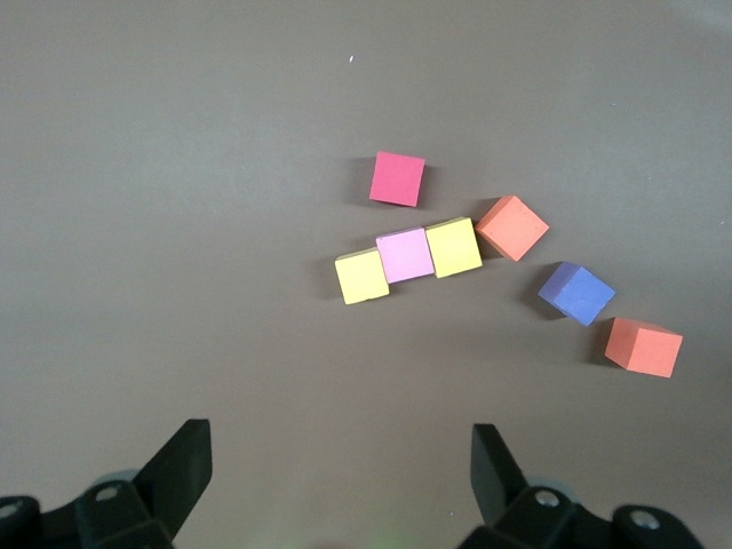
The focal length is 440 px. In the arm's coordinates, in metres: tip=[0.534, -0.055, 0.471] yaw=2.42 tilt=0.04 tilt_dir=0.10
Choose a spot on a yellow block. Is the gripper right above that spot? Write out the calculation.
Yellow block: at (361, 277)
Where the gripper would land: (370, 289)
Offset right in the image ≈ -0.011 m
Offset up in the image ≈ 0.017 m
Image right, in the arm's axes = (cos(yaw), sin(yaw)) = (cos(2.42), sin(2.42)) = (-0.751, 0.661)
Image up, in the arm's axes = (-sin(yaw), cos(yaw)) = (-0.661, -0.751)
Move = offset right × image right + offset up × image up = -0.011 × (-0.751, 0.661) + 0.017 × (-0.661, -0.751) = (-0.003, -0.020) m
Target = tip + move = (0.534, -0.055) + (-0.003, -0.020) = (0.531, -0.075) m
Length of the move = √((-0.003)² + (-0.020)²) = 0.02022 m
Lined up (within 0.02 m)? 0.02022 ≥ 0.02, so no
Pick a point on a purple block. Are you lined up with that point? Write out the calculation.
Purple block: at (405, 251)
Where the gripper would land: (370, 289)
Offset right in the image ≈ 0.045 m
Offset up in the image ≈ 0.050 m
Image right, in the arm's axes = (cos(yaw), sin(yaw)) = (cos(2.42), sin(2.42)) = (-0.751, 0.661)
Image up, in the arm's axes = (-sin(yaw), cos(yaw)) = (-0.661, -0.751)
Move = offset right × image right + offset up × image up = 0.045 × (-0.751, 0.661) + 0.050 × (-0.661, -0.751) = (-0.067, -0.008) m
Target = tip + move = (0.534, -0.055) + (-0.067, -0.008) = (0.467, -0.063) m
Length of the move = √((-0.067)² + (-0.008)²) = 0.067 m
Lined up (within 0.02 m)? 0.067 ≥ 0.02, so no
